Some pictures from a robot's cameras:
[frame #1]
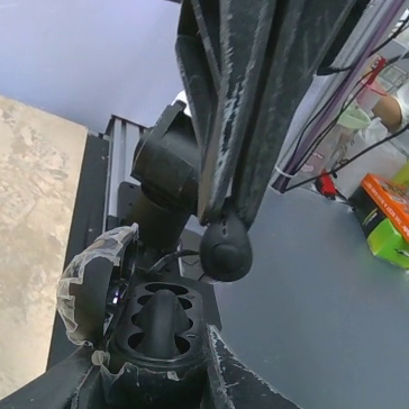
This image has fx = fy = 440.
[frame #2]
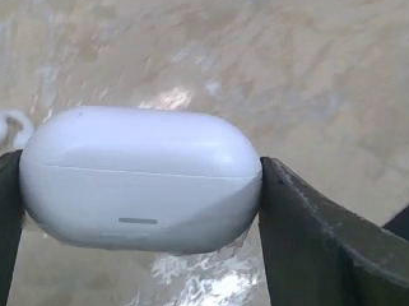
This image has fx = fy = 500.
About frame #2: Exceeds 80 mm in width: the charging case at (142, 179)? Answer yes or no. No
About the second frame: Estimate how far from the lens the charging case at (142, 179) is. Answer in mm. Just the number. 128
